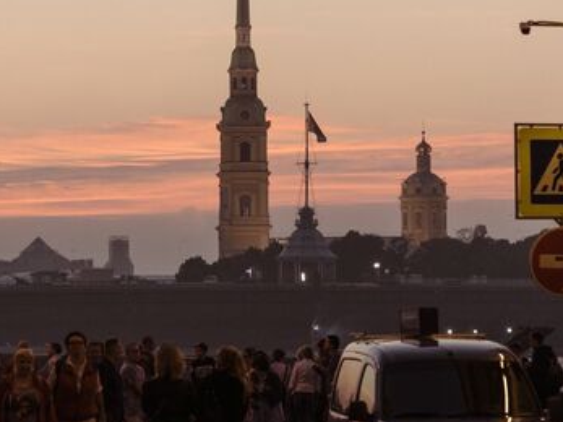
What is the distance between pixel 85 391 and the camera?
21.9 metres

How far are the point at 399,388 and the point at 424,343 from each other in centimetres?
69

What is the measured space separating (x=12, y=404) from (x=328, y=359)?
55.1ft

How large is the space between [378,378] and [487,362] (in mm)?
888

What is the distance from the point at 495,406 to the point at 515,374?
37 cm

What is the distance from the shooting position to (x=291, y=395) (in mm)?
37549

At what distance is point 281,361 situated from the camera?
39414 mm

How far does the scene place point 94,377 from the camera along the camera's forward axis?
72.4 ft

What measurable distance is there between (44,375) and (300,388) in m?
13.4

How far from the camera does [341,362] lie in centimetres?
2204

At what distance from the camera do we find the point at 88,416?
21902mm

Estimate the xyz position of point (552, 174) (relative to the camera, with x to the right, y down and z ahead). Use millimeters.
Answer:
(2748, -371, 25972)

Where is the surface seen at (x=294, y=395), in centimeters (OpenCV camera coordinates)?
(19, 269, 3730)

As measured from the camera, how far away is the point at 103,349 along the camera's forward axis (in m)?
28.8

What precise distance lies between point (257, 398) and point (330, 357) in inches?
228

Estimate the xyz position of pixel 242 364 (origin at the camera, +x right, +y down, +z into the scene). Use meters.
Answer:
(-0.30, 1.19, 19.87)

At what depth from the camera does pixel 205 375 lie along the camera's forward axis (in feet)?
65.3

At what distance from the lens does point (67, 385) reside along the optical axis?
21688 millimetres
